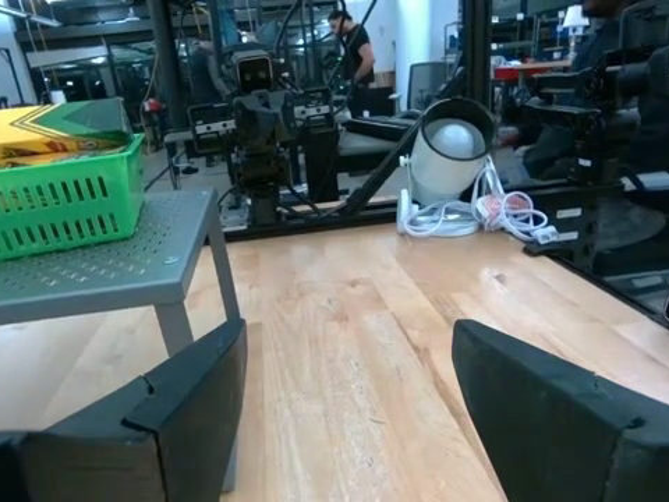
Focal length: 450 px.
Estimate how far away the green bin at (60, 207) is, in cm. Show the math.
Physical size ≈ 5.5 cm
Edges: (37, 166), (53, 250)
Apparent size = √((53 − 37)² + (250 − 166)²) = 86 px
Depth = focal length × physical size / apparent size = 450 × 5.5 / 86 = 28.8 cm
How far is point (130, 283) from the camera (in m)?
0.23
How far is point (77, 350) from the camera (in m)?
0.48
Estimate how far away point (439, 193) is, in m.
0.69
